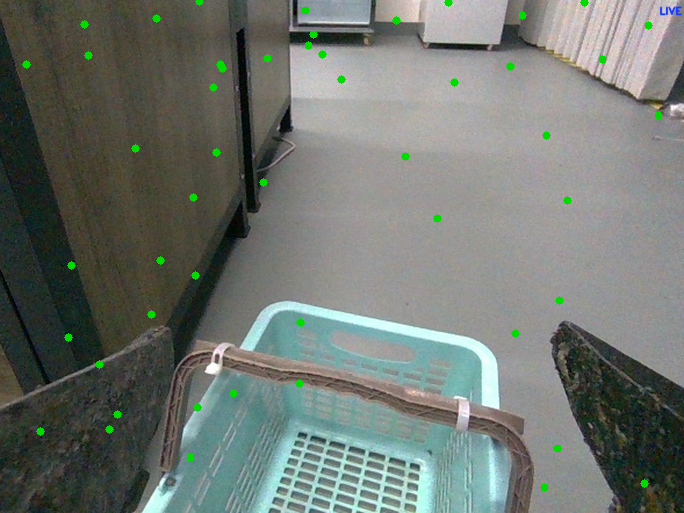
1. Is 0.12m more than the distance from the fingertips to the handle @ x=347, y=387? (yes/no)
no
